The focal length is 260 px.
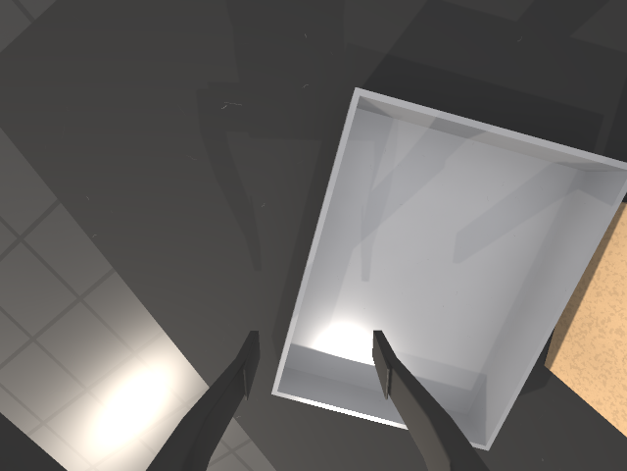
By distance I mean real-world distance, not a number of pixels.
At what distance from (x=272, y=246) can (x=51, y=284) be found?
17.3 centimetres

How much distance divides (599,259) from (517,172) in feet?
0.235

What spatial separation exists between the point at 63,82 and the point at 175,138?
0.254ft

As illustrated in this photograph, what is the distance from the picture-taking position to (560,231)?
6.65 inches

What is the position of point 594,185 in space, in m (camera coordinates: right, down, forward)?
(0.165, -0.029, 0.156)

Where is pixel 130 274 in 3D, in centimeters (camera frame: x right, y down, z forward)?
(-13.5, 2.9, 19.5)

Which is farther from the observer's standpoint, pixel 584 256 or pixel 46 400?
pixel 46 400

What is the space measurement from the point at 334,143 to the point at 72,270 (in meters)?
0.213

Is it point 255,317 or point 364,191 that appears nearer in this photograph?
point 364,191

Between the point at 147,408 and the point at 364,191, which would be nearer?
the point at 364,191

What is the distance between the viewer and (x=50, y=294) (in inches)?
7.98

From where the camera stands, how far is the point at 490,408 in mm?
186

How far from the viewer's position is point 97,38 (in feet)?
0.530

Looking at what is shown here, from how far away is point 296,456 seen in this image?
22.6 centimetres

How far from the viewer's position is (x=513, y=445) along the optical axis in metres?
0.213

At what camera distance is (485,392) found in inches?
7.63

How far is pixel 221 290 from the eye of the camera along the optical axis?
0.640ft
